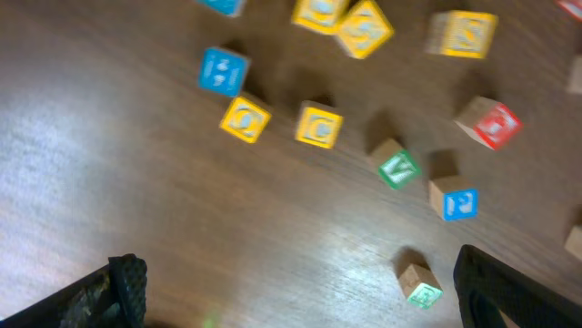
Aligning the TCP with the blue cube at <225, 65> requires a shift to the left.
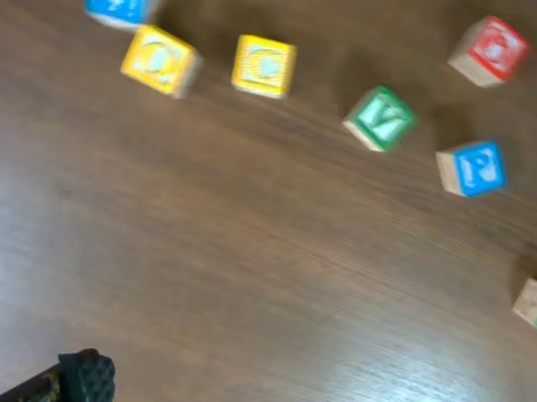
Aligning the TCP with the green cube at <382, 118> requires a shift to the right.
